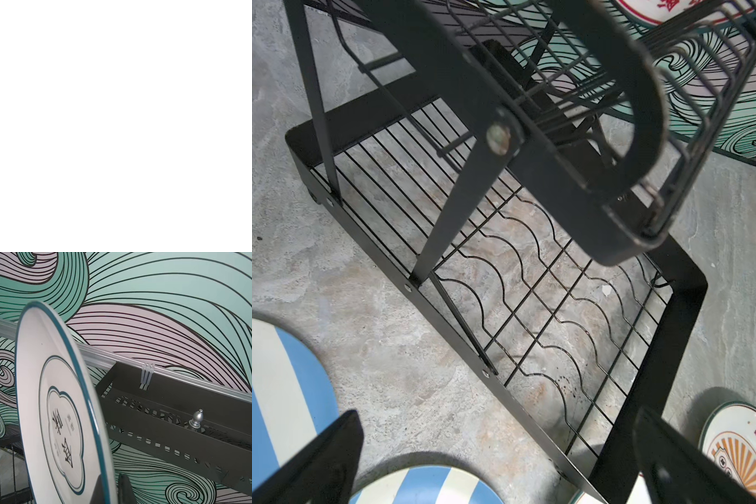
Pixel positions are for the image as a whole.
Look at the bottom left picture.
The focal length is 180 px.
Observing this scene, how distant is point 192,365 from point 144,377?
0.294 ft

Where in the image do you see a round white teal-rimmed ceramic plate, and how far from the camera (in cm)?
(59,417), 15.9 cm

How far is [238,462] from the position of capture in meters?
0.217

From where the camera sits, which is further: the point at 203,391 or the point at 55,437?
the point at 203,391

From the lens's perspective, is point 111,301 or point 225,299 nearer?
point 225,299

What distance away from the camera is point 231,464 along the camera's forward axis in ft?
0.725

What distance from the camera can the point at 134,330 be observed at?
0.348 metres

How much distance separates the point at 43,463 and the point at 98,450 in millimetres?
155

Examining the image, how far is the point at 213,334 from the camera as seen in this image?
31.7 cm

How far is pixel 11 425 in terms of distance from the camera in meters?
0.564

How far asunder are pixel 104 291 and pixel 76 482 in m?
0.298

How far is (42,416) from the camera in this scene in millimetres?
182

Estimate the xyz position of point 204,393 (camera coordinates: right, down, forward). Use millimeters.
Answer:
(132, 26, 320)

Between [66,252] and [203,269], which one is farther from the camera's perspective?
[66,252]

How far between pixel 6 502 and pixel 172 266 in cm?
33.2

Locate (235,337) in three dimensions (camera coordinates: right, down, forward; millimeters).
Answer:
(176, -60, 311)

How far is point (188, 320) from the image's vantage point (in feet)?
1.044

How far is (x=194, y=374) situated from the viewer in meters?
0.351
